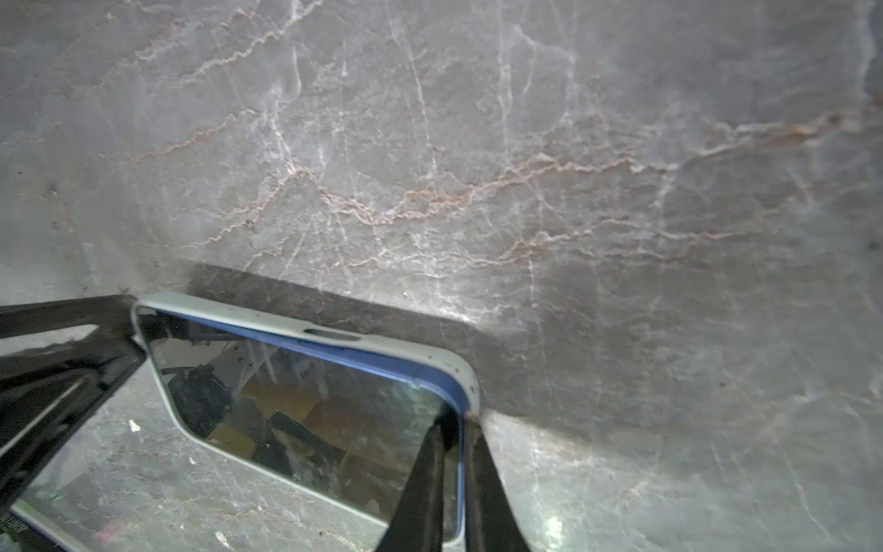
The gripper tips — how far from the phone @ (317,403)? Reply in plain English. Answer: approx 53 millimetres
